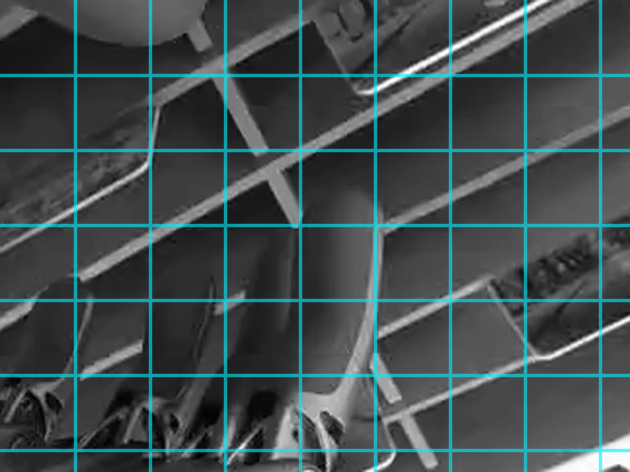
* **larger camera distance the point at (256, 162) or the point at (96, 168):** The point at (256, 162).
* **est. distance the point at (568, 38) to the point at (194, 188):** 9.7 cm.
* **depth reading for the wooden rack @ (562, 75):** 20.7 cm.
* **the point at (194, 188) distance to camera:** 19.2 cm.
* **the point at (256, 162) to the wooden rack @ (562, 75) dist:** 7.5 cm.
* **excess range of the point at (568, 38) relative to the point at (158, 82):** 3.3 cm.
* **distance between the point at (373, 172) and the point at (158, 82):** 5.8 cm.
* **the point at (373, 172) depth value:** 20.9 cm.
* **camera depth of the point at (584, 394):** 23.2 cm.
